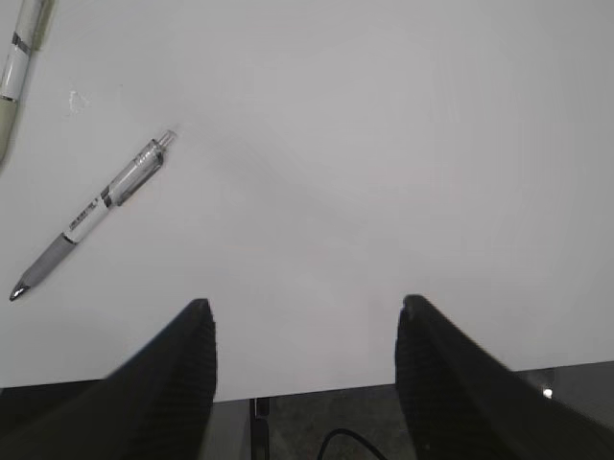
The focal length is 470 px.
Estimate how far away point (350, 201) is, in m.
0.34
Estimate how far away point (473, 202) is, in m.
0.34
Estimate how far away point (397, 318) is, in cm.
34.4
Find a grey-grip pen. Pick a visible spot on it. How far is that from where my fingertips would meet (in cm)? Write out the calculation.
Where the fingertips would meet: at (304, 310), depth ≈ 12.1 cm
Grey-grip pen: at (88, 219), depth ≈ 30.7 cm
Forward = object depth - fingertip depth = 30.7 - 12.1 = 18.6 cm
Right of the fingertips ≈ -14.2 cm
Down from the fingertips ≈ -2.0 cm
Straight-line distance = √(forward² + right² + down²) = √(18.6² + (-14.2)² + (-2.0)²) = 23.5 cm
